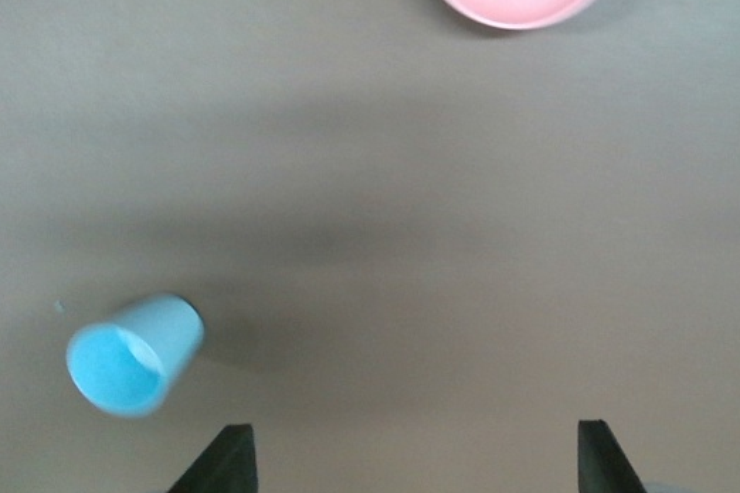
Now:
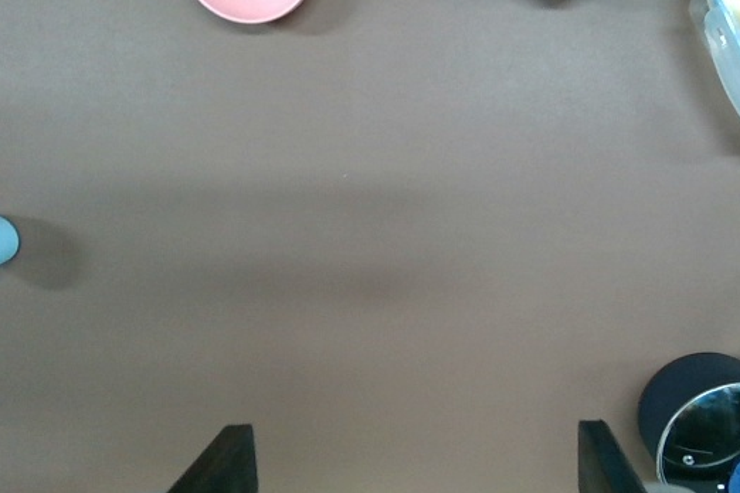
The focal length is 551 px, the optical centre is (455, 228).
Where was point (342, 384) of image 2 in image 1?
hidden
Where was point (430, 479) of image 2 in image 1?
out of view
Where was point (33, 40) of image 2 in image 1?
[201, 71]
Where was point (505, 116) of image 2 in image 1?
out of view
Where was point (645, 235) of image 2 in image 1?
out of view
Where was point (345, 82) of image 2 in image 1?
[624, 93]
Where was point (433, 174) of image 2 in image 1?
out of view
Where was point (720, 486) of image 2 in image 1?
out of view
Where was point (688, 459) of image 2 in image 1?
out of view
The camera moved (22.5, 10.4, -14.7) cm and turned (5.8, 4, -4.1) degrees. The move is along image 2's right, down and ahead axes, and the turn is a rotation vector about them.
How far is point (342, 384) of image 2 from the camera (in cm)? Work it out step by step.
In image 1: hidden, so can't triangulate
Depth by eye ~ 66.1 cm
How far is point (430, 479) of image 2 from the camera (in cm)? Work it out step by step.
In image 1: out of view, so can't triangulate
Depth by eye ~ 68.8 cm
